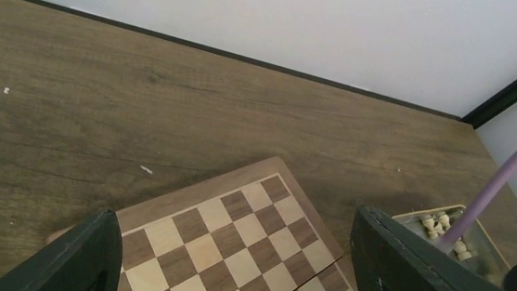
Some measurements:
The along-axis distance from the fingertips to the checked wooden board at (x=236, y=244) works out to 208 millimeters.
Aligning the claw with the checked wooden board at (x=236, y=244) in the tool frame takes 1 millimeter right and 226 millimeters down.
